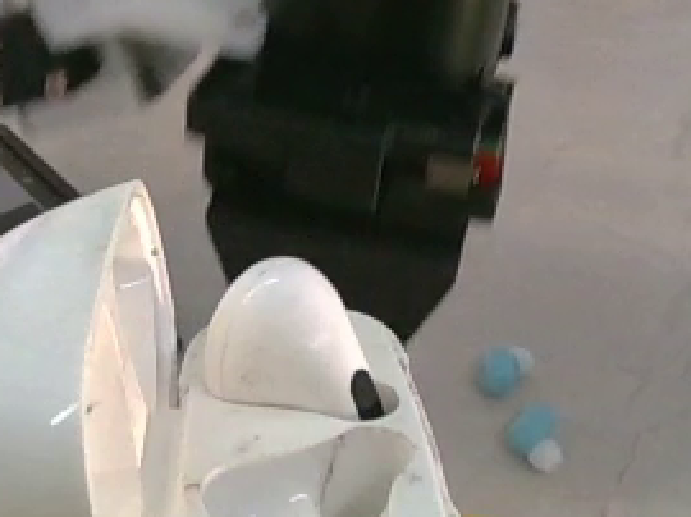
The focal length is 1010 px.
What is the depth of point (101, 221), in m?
0.080
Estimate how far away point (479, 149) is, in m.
0.209
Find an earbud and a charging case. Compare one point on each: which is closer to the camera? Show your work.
Earbud: pixel (282, 344), depth ≈ 8.2 cm
Charging case: pixel (83, 477), depth ≈ 5.7 cm
Compare the depths: 5.7 < 8.2
Closer: charging case
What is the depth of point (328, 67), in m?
0.218
